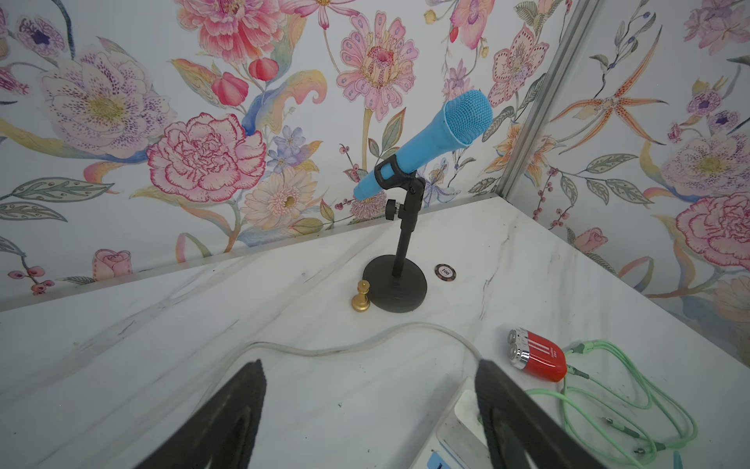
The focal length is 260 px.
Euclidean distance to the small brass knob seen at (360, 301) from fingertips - 31.2 cm
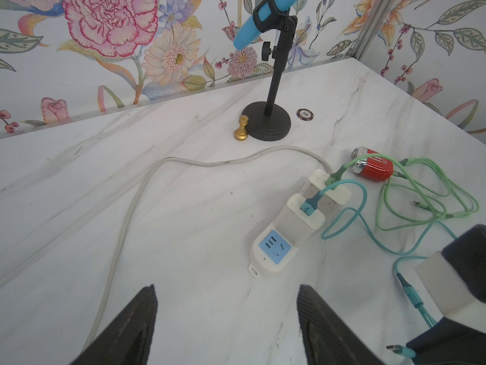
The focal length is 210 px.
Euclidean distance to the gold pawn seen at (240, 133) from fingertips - 36.0 cm
